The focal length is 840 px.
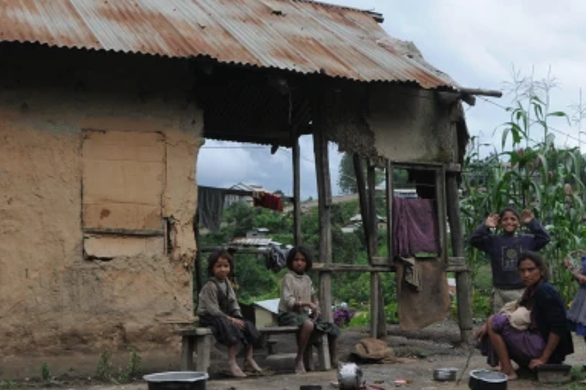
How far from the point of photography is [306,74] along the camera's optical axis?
7.99m

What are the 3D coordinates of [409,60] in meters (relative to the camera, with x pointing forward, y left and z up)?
(9.63, -1.34, 1.55)

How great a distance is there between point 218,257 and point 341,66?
2.31 m

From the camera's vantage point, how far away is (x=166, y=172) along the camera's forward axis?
314 inches

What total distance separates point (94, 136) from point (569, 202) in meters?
6.76

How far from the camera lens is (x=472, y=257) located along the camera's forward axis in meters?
13.3

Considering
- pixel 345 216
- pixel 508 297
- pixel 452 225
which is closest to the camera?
pixel 508 297

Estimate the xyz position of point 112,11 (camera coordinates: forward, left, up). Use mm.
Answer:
(8524, 1798, 1838)

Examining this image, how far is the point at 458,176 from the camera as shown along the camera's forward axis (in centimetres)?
1002

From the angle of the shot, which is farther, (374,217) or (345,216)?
(345,216)

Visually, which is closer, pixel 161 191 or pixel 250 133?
pixel 161 191

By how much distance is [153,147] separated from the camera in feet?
26.1

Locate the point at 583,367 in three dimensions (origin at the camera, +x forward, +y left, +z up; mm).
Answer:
(7605, -2653, -1577)

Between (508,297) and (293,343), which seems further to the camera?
(293,343)

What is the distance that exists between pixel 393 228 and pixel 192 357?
2.95m

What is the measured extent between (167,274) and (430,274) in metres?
3.12

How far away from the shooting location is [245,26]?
9.20m

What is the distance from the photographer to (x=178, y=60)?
7.78m

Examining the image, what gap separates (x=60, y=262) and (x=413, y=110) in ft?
13.8

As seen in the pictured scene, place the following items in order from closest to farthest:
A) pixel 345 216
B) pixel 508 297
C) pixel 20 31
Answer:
pixel 20 31 → pixel 508 297 → pixel 345 216

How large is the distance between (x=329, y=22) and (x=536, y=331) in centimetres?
497

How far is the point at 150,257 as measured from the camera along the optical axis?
25.9 ft

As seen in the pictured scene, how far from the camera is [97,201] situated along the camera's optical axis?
7716mm
